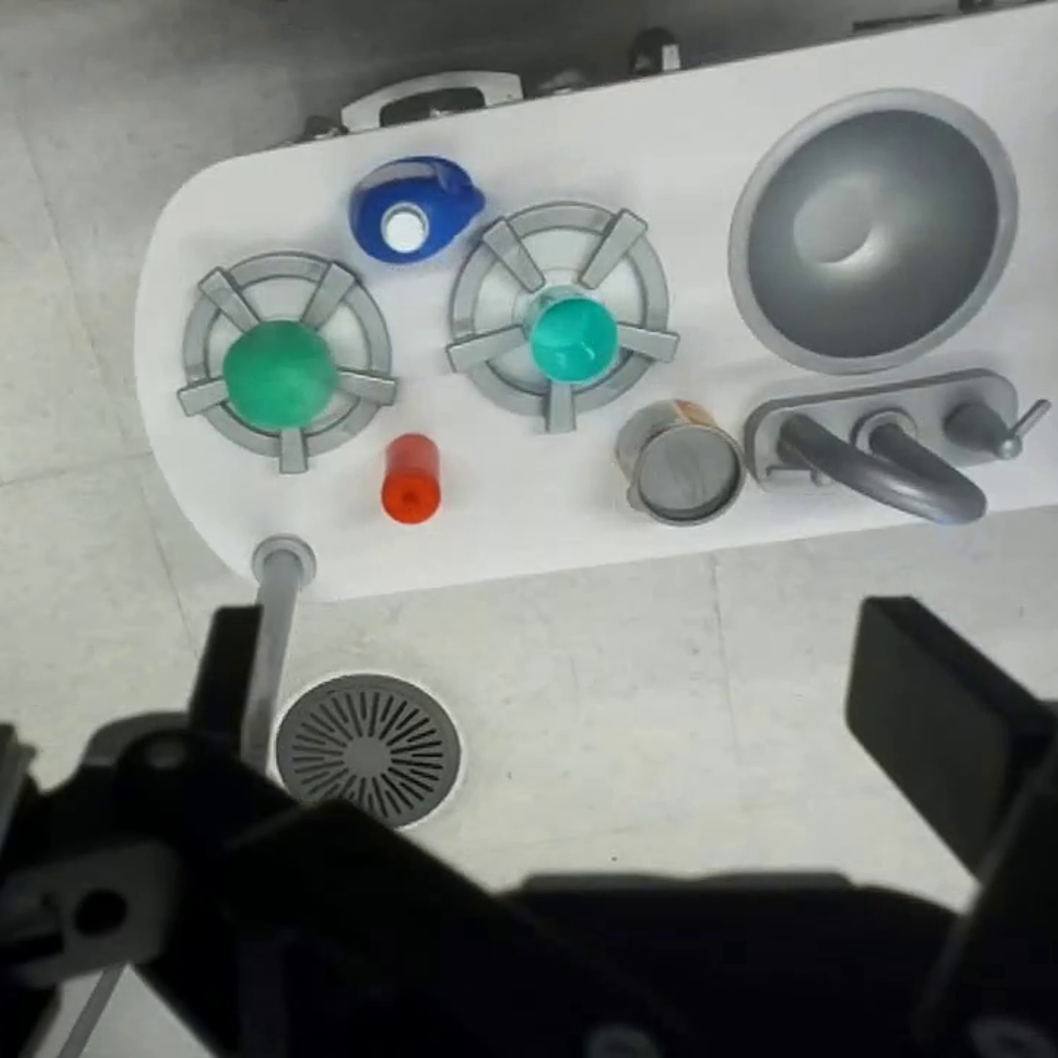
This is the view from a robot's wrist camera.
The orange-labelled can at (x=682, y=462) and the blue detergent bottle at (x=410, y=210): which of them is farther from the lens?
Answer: Probably the orange-labelled can.
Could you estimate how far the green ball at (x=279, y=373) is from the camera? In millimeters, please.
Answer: It's about 617 millimeters away.
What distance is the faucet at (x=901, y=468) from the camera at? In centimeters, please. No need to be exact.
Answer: It's about 59 centimeters away.
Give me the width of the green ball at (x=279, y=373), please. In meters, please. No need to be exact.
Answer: 0.07 meters
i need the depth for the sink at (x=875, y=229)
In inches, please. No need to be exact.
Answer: 26 inches, roughly.
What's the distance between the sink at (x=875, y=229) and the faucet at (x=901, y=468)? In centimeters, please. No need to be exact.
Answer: That's roughly 18 centimeters.
